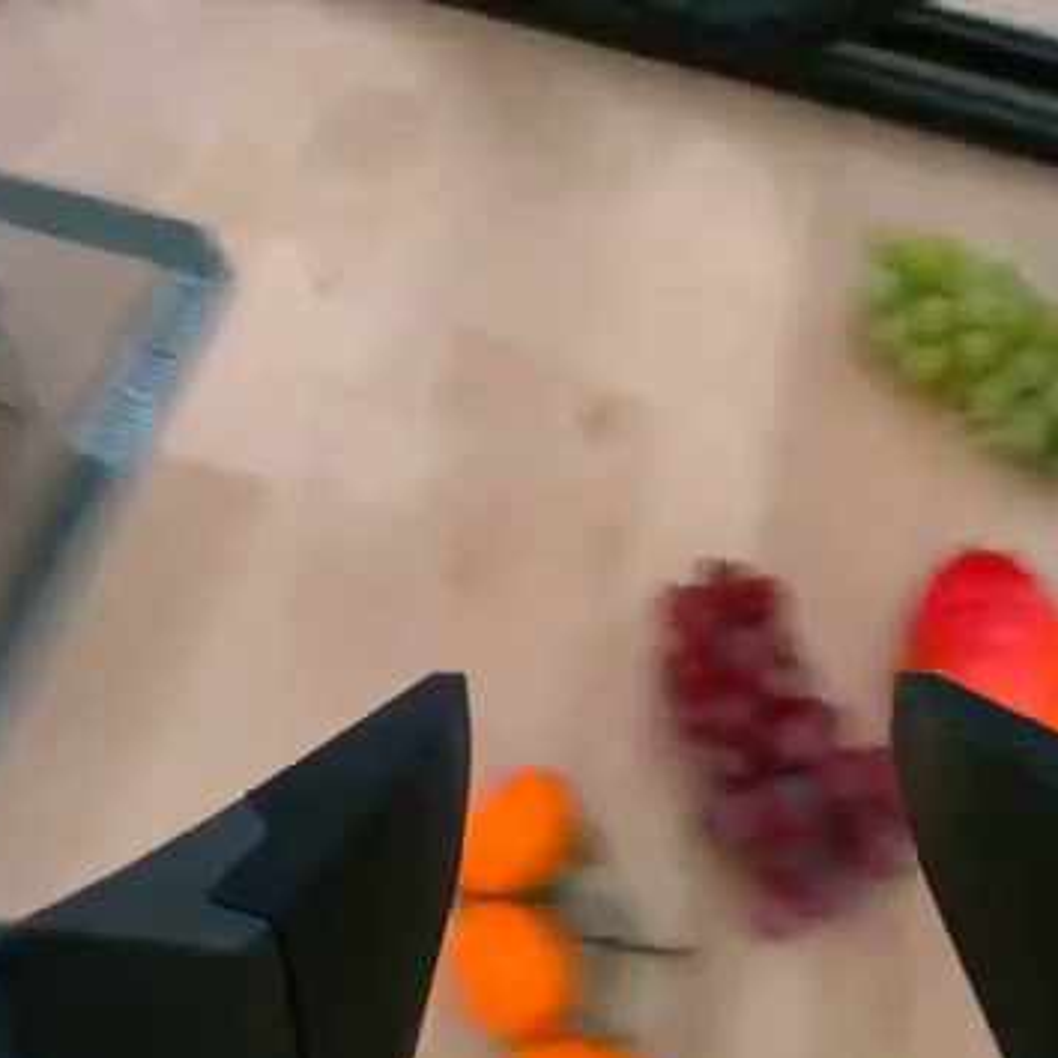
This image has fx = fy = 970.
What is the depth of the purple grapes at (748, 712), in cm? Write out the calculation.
True size ≈ 11.7 cm
Edges: (675, 588), (860, 902)
Size in the image = √((860 − 675)² + (902 − 588)²) = 364 px
Depth = focal length × true size ÷ size in the image = 970 × 11.7 ÷ 364 = 31.2 cm
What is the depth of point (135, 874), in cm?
6.3
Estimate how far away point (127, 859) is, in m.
0.307
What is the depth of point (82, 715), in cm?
32.4
